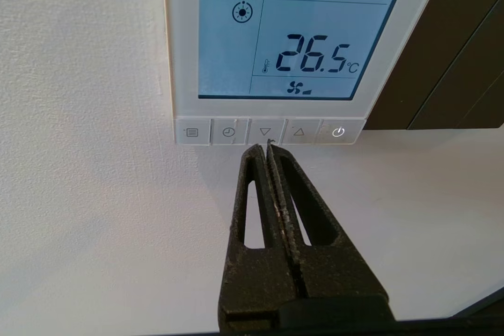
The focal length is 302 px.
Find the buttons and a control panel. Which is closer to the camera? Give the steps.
Buttons: at (268, 132), depth ≈ 12.8 cm
Control panel: at (183, 69), depth ≈ 10.4 cm
Compare the depths: 10.4 < 12.8
Answer: control panel
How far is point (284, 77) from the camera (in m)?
0.111
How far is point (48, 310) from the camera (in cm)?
26.7
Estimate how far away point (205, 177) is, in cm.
17.8
